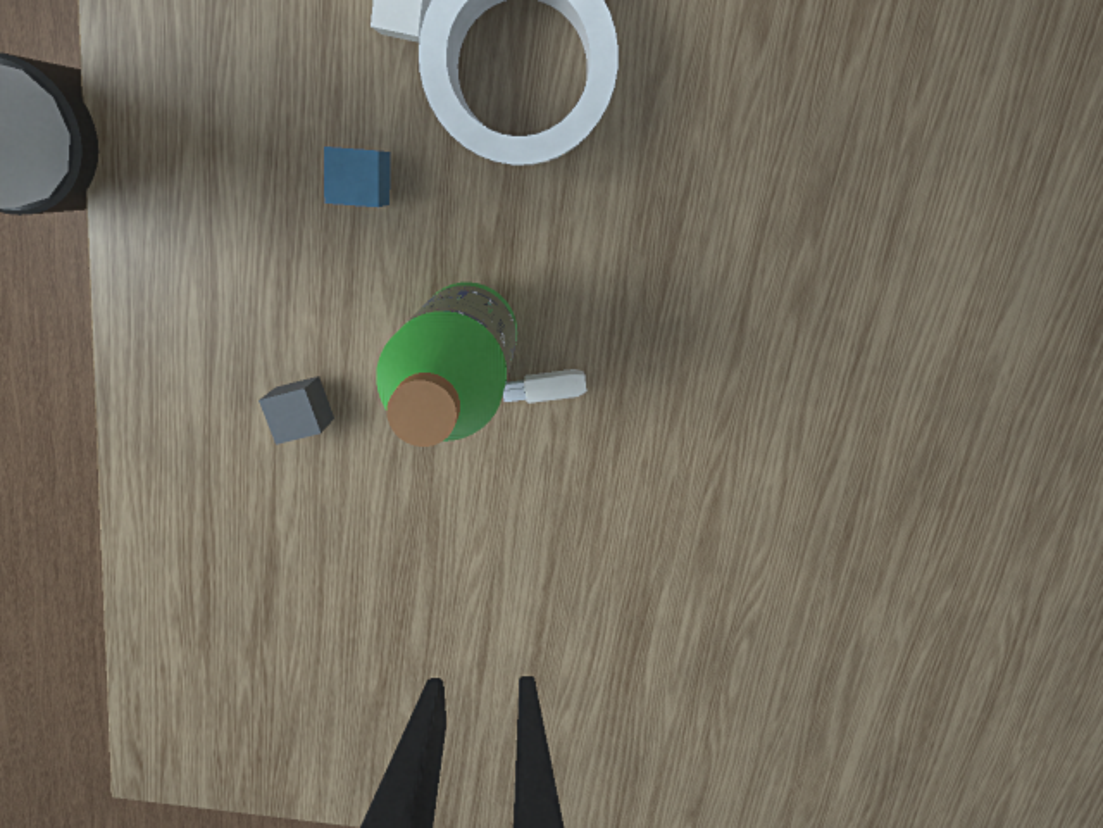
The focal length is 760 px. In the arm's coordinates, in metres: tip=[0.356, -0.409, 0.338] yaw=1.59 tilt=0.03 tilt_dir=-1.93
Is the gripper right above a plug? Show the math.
Plug: at (547, 387)
Where the gripper would land: (540, 301)
Gap right in the image: about 0.004 m
Gap up in the image: about -0.053 m
Image right, in the arm's axes = (cos(yaw), sin(yaw)) = (cos(1.59), sin(1.59)) = (-0.019, 1.000)
Image up, in the arm's axes = (-sin(yaw), cos(yaw)) = (-1.000, -0.019)
Move = gap right * image right + gap up * image up = 0.004 * (-0.019, 1.000) + (-0.053) * (-1.000, -0.019) = (0.053, 0.005) m
Goal = tip + move = (0.356, -0.409) + (0.053, 0.005) = (0.409, -0.404) m
Distance to move = sqrt(0.053^2 + 0.005^2) = 0.053 m
Lined up (within 0.02 m)? 0.053 >= 0.02, so no
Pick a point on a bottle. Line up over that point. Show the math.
Bottle: at (448, 364)
Where the gripper would land: (540, 301)
Gap right in the image: about -0.038 m
Gap up in the image: about -0.003 m
Image right, in the arm's axes = (cos(yaw), sin(yaw)) = (cos(1.59), sin(1.59)) = (-0.019, 1.000)
Image up, in the arm's axes = (-sin(yaw), cos(yaw)) = (-1.000, -0.019)
Move = gap right * image right + gap up * image up = -0.038 * (-0.019, 1.000) + (-0.003) * (-1.000, -0.019) = (0.004, -0.038) m
Goal = tip + move = (0.356, -0.409) + (0.004, -0.038) = (0.360, -0.447) m
Distance to move = sqrt(0.004^2 + (-0.038)^2) = 0.038 m
Lined up already (within 0.02 m)? 0.038 >= 0.02, so no
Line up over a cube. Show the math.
Cube: at (355, 176)
Where the gripper would land: (540, 301)
Gap right in the image: about -0.104 m
Gap up in the image: about 0.078 m
Image right, in the arm's axes = (cos(yaw), sin(yaw)) = (cos(1.59), sin(1.59)) = (-0.019, 1.000)
Image up, in the arm's axes = (-sin(yaw), cos(yaw)) = (-1.000, -0.019)
Move = gap right * image right + gap up * image up = -0.104 * (-0.019, 1.000) + 0.078 * (-1.000, -0.019) = (-0.076, -0.105) m
Goal = tip + move = (0.356, -0.409) + (-0.076, -0.105) = (0.280, -0.514) m
Distance to move = sqrt((-0.076)^2 + (-0.105)^2) = 0.130 m
Lined up already (within 0.02 m)? 0.130 >= 0.02, so no
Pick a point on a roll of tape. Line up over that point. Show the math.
Roll of tape: at (443, 71)
Where the gripper would land: (540, 301)
Gap right in the image: about -0.047 m
Gap up in the image: about 0.131 m
Image right, in the arm's axes = (cos(yaw), sin(yaw)) = (cos(1.59), sin(1.59)) = (-0.019, 1.000)
Image up, in the arm's axes = (-sin(yaw), cos(yaw)) = (-1.000, -0.019)
Move = gap right * image right + gap up * image up = -0.047 * (-0.019, 1.000) + 0.131 * (-1.000, -0.019) = (-0.130, -0.049) m
Goal = tip + move = (0.356, -0.409) + (-0.130, -0.049) = (0.226, -0.458) m
Distance to move = sqrt((-0.130)^2 + (-0.049)^2) = 0.139 m
Lined up already (within 0.02 m)? 0.139 >= 0.02, so no
